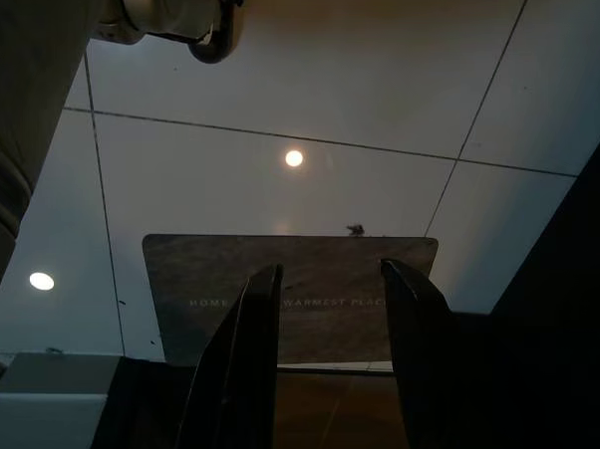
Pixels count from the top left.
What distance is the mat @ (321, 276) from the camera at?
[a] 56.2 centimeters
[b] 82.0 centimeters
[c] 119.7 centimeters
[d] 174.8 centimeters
b
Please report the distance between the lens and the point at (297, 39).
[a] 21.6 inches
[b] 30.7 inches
a
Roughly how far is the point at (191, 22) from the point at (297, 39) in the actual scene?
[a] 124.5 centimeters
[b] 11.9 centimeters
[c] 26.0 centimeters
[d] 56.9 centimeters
c
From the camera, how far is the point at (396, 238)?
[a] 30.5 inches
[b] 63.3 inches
a
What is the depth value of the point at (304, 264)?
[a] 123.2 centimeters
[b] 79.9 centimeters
b
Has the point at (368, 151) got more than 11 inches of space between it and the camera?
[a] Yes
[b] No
a
